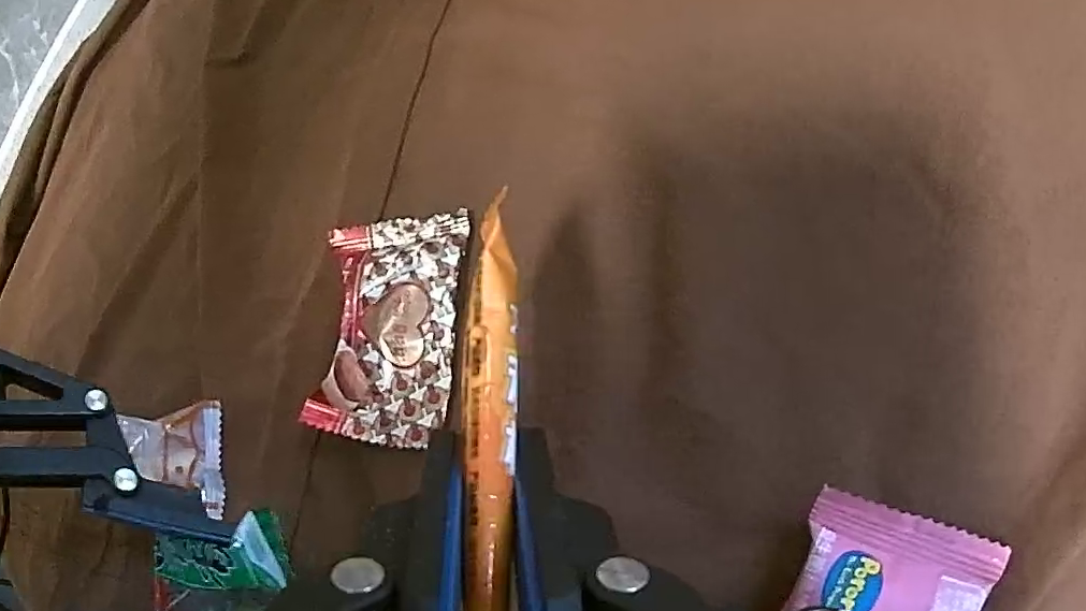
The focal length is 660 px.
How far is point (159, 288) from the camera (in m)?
0.32
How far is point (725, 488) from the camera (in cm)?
14.8
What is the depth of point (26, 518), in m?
0.32
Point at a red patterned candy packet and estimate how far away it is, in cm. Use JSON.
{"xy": [382, 391], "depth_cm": 20.0}
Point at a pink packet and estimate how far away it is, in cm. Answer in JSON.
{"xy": [914, 580], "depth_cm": 10.7}
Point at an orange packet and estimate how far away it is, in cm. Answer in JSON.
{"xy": [484, 605], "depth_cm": 8.4}
